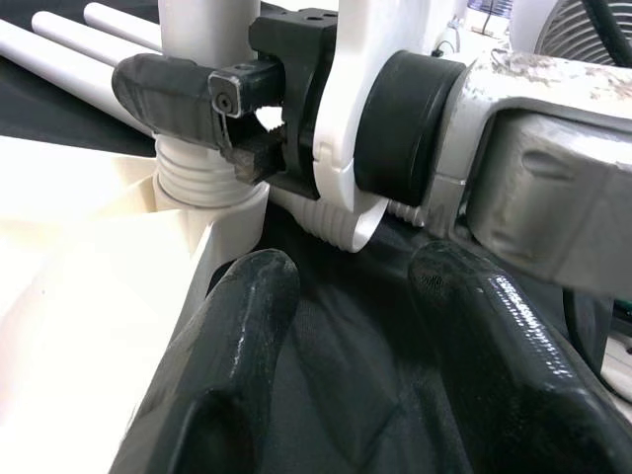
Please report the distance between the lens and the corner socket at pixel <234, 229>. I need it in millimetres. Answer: 185
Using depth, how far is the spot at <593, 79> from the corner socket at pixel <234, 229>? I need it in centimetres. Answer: 14.1
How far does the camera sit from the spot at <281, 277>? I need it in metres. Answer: 0.085
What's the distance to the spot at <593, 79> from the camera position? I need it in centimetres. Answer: 9.3
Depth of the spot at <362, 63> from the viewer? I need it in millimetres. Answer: 98
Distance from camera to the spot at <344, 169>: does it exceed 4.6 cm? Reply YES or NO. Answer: YES.
